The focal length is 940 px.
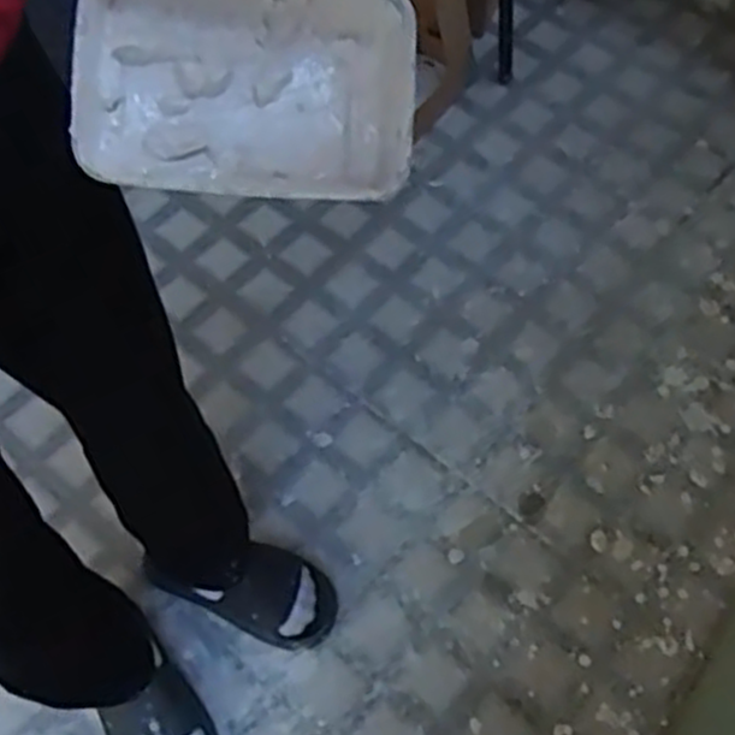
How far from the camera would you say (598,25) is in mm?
1800

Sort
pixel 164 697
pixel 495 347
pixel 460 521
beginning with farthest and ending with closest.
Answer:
pixel 495 347 → pixel 460 521 → pixel 164 697

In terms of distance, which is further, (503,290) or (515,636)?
(503,290)

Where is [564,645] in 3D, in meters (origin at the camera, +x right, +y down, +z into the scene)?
(0.264, 0.372, 1.258)

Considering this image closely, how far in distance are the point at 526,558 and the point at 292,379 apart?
446mm

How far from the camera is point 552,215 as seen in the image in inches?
62.75

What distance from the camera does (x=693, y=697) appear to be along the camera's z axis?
120.5cm

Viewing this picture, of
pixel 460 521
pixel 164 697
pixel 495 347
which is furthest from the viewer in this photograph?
pixel 495 347

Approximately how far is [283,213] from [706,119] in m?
0.78

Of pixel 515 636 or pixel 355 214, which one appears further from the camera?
pixel 355 214

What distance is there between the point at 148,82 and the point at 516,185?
3.999 feet

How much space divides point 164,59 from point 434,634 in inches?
37.92

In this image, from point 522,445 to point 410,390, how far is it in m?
0.19

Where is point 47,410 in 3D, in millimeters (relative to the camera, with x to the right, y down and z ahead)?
(-479, 65, 1395)

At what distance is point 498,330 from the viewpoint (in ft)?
4.90

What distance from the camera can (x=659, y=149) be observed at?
1676 mm

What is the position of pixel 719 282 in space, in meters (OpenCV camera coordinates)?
(0.577, -0.140, 1.537)

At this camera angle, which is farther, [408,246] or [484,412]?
[408,246]

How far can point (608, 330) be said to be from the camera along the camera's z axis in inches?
58.99

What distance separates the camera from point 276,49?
506mm

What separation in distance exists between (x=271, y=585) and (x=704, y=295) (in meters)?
0.84

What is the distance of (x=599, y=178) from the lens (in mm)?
1638

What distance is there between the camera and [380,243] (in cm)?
159.1
